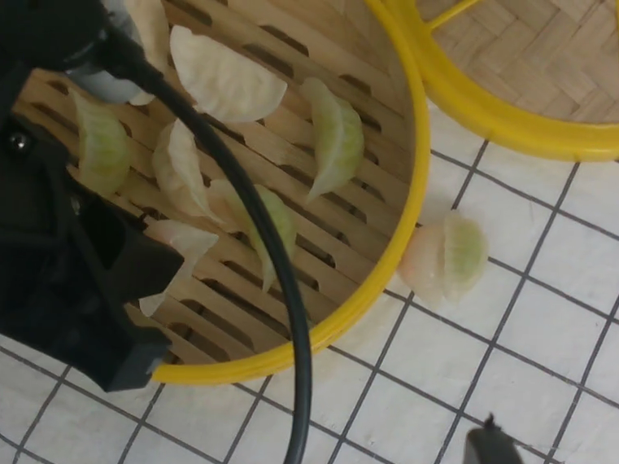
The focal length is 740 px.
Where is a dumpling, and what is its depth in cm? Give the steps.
Pixel: (445, 256)
Edges: (415, 293), (474, 221)
Size in the image = √((474 − 415)² + (293 − 221)²) = 93 px
Physical size ≈ 4.7 cm
Distance = focal length × physical size ÷ size in the image = 740 × 4.7 ÷ 93 = 37.4 cm
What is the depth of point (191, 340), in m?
0.367
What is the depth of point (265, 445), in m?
0.377
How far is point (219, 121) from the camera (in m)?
0.378
